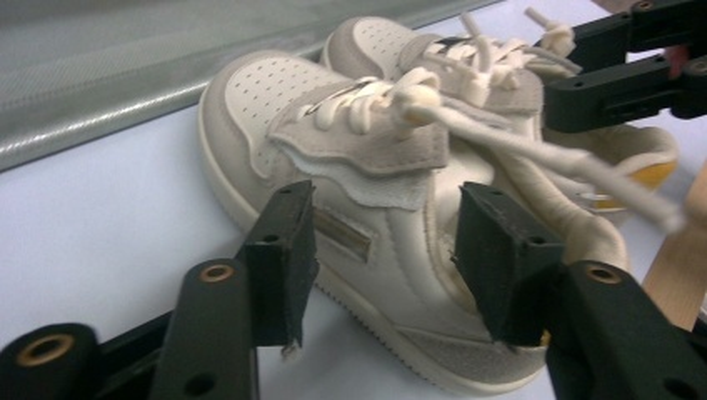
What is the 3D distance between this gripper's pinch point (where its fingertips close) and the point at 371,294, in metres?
0.023

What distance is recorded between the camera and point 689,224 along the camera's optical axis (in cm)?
22.3

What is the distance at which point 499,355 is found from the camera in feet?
0.328

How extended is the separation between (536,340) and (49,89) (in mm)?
200

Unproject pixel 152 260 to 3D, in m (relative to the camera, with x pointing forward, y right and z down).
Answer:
(0.129, -0.072, 0.022)

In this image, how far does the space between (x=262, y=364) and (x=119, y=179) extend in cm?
9.2

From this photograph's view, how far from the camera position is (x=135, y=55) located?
0.176m

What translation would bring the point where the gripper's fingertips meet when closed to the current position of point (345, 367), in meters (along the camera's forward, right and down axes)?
(0.013, -0.012, 0.051)

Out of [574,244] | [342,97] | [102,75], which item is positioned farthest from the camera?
[102,75]

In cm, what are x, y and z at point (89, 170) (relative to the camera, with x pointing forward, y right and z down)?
(14.1, -10.4, -1.2)

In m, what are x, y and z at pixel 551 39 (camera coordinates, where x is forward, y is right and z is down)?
(0.167, 0.092, -0.075)

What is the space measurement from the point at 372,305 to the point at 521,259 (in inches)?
2.47

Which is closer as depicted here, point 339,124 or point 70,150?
point 339,124

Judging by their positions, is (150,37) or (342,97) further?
(150,37)

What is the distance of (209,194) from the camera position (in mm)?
149

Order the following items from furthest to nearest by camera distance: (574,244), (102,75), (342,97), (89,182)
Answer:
(102,75) → (89,182) → (342,97) → (574,244)

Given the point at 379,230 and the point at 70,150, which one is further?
the point at 70,150

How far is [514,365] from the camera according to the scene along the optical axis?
0.328ft

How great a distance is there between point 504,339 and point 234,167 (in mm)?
103

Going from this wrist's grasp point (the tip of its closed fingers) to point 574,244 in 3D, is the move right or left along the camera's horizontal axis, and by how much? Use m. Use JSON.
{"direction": "right", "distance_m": 0.047}

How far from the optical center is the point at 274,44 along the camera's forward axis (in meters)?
0.209

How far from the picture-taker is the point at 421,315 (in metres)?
0.110

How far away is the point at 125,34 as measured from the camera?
0.600ft

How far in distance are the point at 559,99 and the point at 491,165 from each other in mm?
63

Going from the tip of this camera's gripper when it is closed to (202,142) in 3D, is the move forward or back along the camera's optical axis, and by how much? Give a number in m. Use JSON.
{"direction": "forward", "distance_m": 0.027}

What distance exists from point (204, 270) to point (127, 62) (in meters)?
0.153

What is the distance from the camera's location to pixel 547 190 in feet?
0.337
